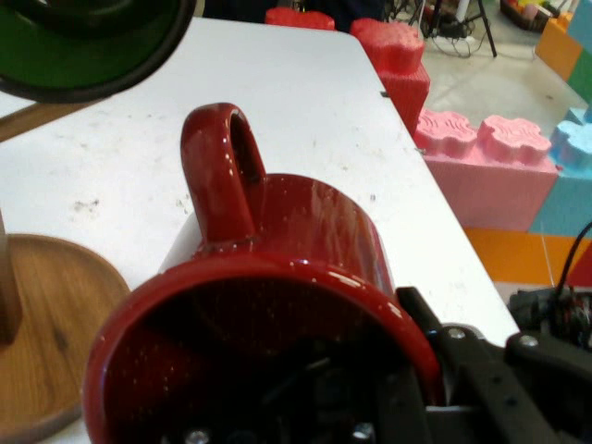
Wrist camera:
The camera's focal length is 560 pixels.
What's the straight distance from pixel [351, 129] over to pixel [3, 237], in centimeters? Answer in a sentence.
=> From pixel [351, 129] to pixel [3, 237] it is 38.6 cm.
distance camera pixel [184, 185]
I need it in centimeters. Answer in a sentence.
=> In camera coordinates, pixel [184, 185] has a depth of 46.7 cm.
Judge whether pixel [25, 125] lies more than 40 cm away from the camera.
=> No.
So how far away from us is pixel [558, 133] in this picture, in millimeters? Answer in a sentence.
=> The distance from the camera to pixel [558, 133] is 1163 mm.
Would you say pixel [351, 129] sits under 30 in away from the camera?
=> Yes.
